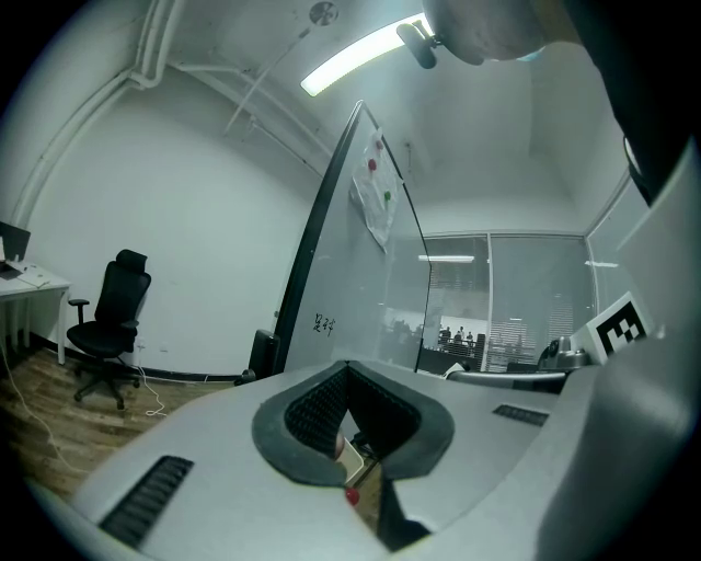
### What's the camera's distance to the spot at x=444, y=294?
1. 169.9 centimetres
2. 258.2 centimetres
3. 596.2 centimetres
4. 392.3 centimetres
1

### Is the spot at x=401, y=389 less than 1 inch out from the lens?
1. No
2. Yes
1

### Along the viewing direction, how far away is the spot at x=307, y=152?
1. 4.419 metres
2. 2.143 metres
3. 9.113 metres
2

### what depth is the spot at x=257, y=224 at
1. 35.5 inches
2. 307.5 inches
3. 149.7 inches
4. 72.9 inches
4

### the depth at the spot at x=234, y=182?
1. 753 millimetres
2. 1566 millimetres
2

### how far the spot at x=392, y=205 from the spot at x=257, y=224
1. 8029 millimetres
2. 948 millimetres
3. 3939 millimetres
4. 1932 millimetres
4

